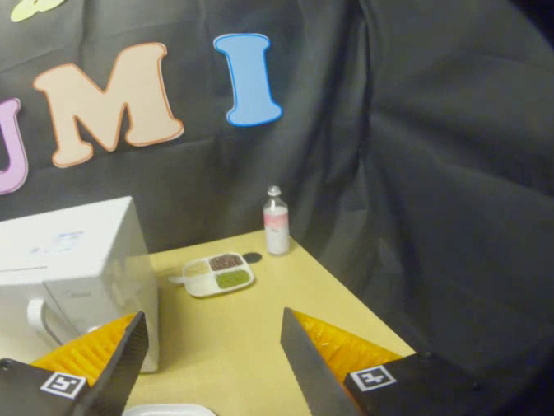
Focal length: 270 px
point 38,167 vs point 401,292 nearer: Point 38,167.
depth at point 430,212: 666 mm.
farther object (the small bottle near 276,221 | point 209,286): The small bottle near 276,221.
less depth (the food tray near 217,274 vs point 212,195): The food tray near 217,274.
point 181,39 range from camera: 508 mm.
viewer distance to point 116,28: 428 mm.
